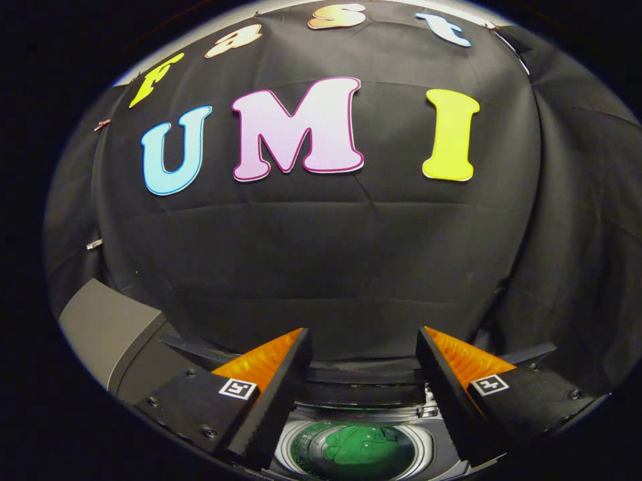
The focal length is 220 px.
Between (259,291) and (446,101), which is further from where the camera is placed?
(259,291)

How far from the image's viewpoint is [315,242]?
618 millimetres

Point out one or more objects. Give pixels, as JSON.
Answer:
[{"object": "washing machine", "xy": [358, 427]}]

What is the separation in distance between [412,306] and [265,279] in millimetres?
510

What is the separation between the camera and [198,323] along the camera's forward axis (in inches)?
32.35

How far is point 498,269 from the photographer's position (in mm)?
599

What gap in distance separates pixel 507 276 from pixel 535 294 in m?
0.16

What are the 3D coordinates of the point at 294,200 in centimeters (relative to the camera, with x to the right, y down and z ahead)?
(-7.3, -12.1, 57.5)

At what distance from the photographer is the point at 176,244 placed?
2.160 ft

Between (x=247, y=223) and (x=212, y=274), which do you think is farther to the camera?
(x=212, y=274)

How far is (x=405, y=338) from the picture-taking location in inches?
29.60

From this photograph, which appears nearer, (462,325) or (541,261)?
(541,261)

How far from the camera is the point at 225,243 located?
647 millimetres

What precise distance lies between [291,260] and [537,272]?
838 mm

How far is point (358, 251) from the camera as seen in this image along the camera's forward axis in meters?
0.62

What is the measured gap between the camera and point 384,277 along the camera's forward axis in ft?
2.11

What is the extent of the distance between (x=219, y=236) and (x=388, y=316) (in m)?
0.65

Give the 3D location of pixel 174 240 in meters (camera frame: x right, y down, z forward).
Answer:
(-0.526, -0.009, 0.652)
